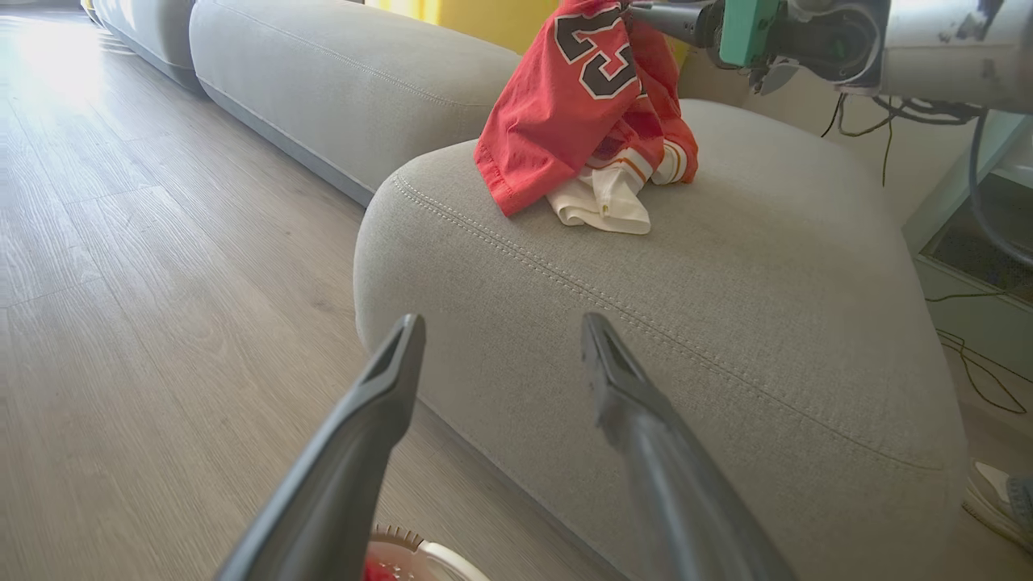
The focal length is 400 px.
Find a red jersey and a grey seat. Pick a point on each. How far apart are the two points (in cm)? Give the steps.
Red jersey: at (581, 106), depth: about 34.0 cm
Grey seat: at (686, 282), depth: about 32.0 cm
Offset in the image plane: about 17.3 cm
Depth offset = 34.0 - 32.0 = 2.0 cm
Straight-line distance = sqrt(offset in the image plane^2 + depth offset^2) = sqrt(17.3^2 + 2.0^2) = 17.4 cm
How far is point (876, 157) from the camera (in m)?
1.14
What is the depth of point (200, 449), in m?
0.47
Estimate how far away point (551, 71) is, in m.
0.34
